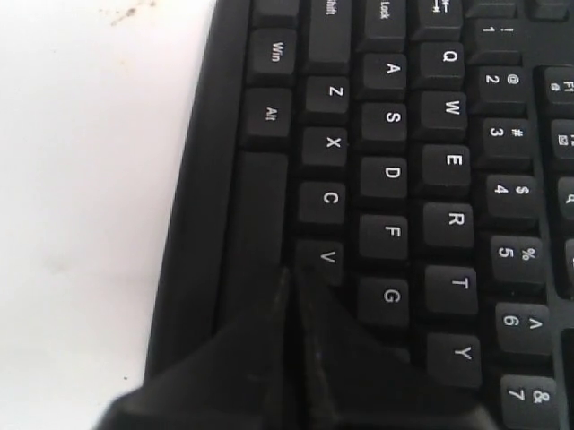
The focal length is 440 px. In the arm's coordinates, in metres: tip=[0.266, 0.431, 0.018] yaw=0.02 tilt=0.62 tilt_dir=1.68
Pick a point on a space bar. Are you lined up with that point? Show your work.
Space bar: at (256, 233)
Where the gripper would land if lowered straight down: (292, 320)
Gap right in the picture: about -0.011 m
Gap up in the picture: about 0.026 m
Picture right, in the arm's axes = (cos(yaw), sin(yaw)) = (cos(0.02), sin(0.02)) = (1.000, 0.020)
Picture up, in the arm's axes = (-sin(yaw), cos(yaw)) = (-0.020, 1.000)
Move = gap right * picture right + gap up * picture up = -0.011 * (1.000, 0.020) + 0.026 * (-0.020, 1.000) = (-0.012, 0.026) m
New position = tip + move = (0.266, 0.431) + (-0.012, 0.026) = (0.254, 0.457) m
Distance to move = sqrt((-0.012)^2 + 0.026^2) = 0.029 m
Lined up (within 0.02 m)? 0.029 >= 0.02, so no
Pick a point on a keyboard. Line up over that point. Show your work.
Keyboard: at (395, 171)
Where the gripper would land if lowered straight down: (292, 320)
Gap right in the picture: about 0.032 m
Gap up in the picture: about 0.046 m
Picture right, in the arm's axes = (cos(yaw), sin(yaw)) = (cos(0.02), sin(0.02)) = (1.000, 0.020)
Picture up, in the arm's axes = (-sin(yaw), cos(yaw)) = (-0.020, 1.000)
Move = gap right * picture right + gap up * picture up = 0.032 * (1.000, 0.020) + 0.046 * (-0.020, 1.000) = (0.031, 0.047) m
New position = tip + move = (0.266, 0.431) + (0.031, 0.047) = (0.297, 0.478) m
Distance to move = sqrt(0.031^2 + 0.047^2) = 0.056 m
Already lined up (within 0.02 m)? 0.056 >= 0.02, so no
